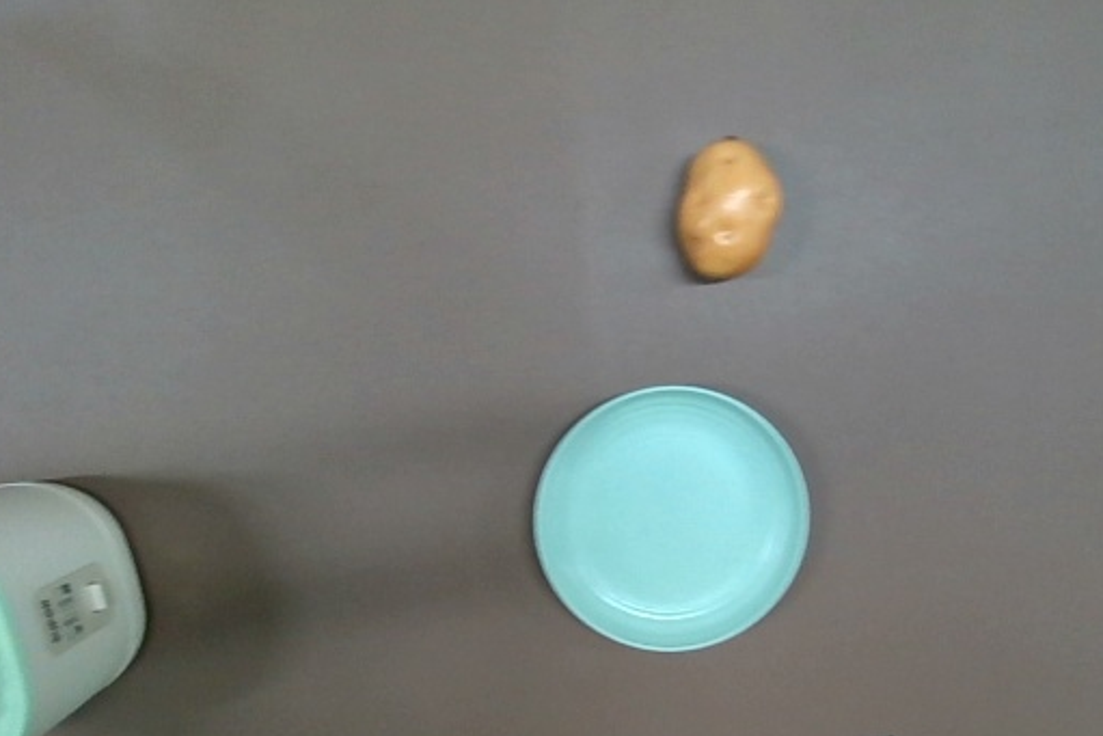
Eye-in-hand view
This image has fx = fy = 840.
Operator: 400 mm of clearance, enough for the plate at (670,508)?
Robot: Yes.
